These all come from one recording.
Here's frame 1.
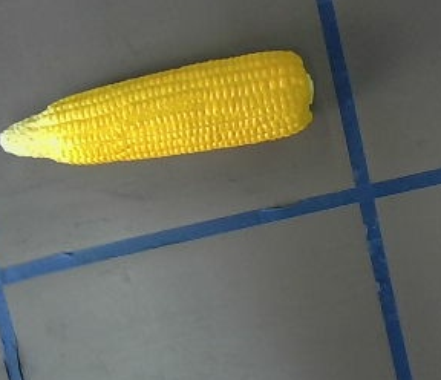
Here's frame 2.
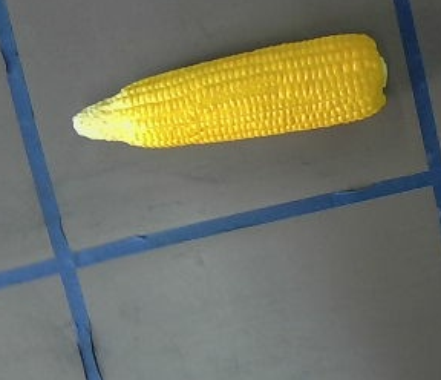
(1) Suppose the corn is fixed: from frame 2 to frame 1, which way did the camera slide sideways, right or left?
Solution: Right.
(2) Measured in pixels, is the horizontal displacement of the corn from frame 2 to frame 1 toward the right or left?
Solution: Left.
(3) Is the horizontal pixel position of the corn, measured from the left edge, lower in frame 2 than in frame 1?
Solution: No.
